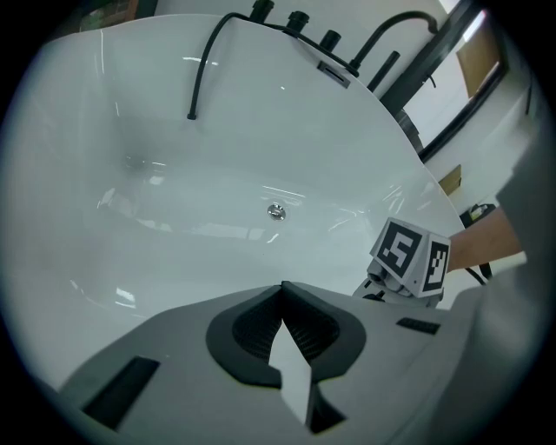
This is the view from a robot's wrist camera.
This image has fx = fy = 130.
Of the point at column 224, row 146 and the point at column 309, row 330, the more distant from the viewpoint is the point at column 224, row 146.
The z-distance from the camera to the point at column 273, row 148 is 36.8 cm.
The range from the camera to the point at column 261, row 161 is 39.2 cm.
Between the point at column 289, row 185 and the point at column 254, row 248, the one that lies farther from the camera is the point at column 289, row 185.
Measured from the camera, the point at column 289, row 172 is 44.0 cm away.
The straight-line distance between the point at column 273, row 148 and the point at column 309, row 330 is 41.7 cm.
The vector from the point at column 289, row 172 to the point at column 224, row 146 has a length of 22.6 cm.
